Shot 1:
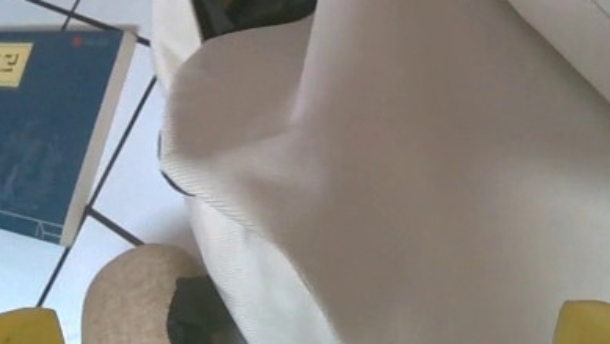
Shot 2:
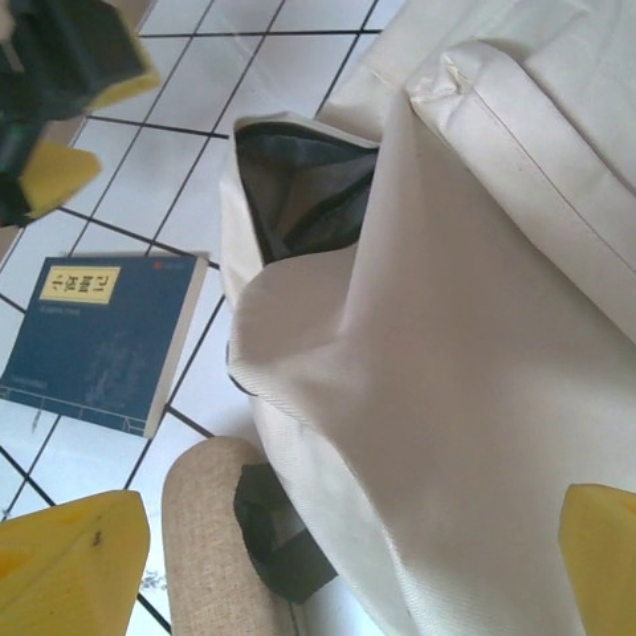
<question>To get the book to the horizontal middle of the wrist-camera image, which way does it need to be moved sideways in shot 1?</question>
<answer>Right</answer>
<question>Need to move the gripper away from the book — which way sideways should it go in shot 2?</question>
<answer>Right</answer>
